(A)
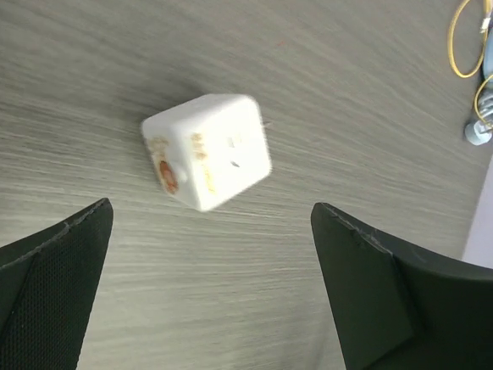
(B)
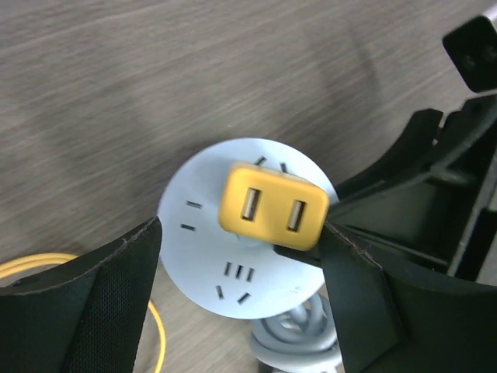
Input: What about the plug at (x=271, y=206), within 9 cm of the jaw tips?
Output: Yep
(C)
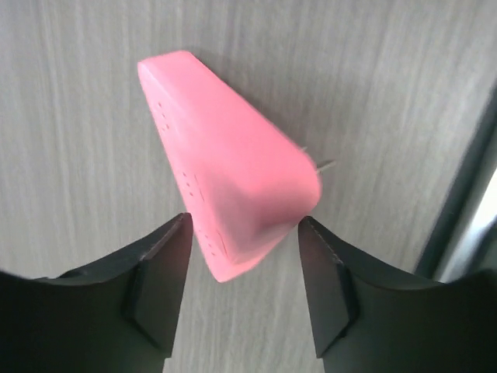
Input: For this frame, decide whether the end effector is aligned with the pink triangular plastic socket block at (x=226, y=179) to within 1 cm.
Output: Nope
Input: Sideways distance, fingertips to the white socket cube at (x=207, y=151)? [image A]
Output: 0.5 cm to the left
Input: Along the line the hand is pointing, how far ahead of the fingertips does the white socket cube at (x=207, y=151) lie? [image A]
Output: 4.6 cm
